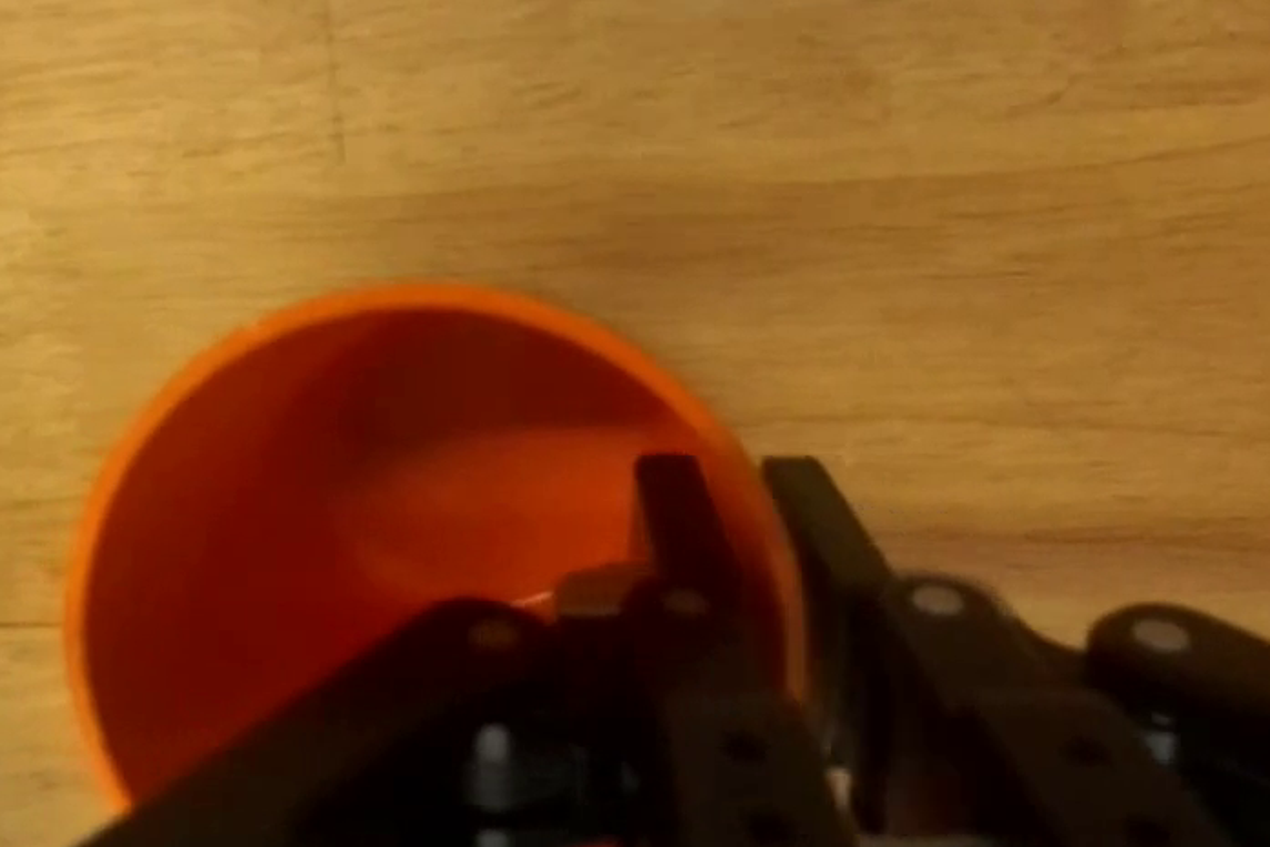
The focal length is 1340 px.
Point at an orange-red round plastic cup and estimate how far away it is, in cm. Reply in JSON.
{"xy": [372, 467], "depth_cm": 20.7}
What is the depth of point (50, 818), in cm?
24.1
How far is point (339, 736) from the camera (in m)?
0.10
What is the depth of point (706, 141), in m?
0.21
